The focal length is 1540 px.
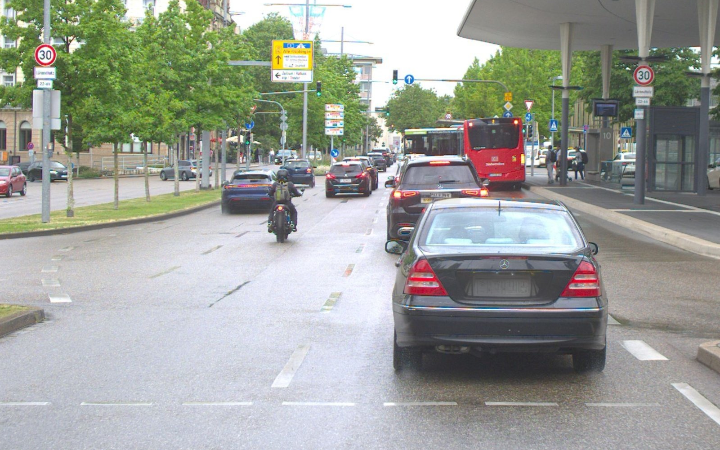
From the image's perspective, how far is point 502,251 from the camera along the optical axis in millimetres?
11164

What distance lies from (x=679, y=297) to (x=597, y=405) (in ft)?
27.7

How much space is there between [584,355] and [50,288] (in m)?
10.4

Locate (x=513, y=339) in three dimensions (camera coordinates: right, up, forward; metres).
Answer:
(1.10, -0.81, 11.01)

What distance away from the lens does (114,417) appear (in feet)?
32.4

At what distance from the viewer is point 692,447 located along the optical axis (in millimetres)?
8909

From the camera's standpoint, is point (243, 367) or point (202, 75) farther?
point (202, 75)

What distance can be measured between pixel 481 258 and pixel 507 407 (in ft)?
3.97

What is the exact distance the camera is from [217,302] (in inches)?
725

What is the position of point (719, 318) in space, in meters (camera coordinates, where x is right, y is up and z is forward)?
(3.75, -0.97, 16.06)

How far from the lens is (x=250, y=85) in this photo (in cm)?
7349

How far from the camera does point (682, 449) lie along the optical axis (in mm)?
8769

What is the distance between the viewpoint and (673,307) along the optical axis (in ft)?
57.5

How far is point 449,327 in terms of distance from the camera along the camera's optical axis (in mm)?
11072

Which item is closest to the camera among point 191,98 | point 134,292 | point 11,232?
point 134,292

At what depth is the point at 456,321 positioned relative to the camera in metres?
11.1

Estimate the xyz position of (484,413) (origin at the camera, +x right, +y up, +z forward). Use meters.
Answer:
(0.82, -1.24, 10.17)

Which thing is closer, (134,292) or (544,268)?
(544,268)

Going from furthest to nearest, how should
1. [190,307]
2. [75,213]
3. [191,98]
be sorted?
1. [191,98]
2. [75,213]
3. [190,307]

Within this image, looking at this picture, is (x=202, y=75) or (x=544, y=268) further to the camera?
(x=202, y=75)

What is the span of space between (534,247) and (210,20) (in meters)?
57.3

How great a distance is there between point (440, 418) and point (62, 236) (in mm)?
24916

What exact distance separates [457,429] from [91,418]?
2342 mm
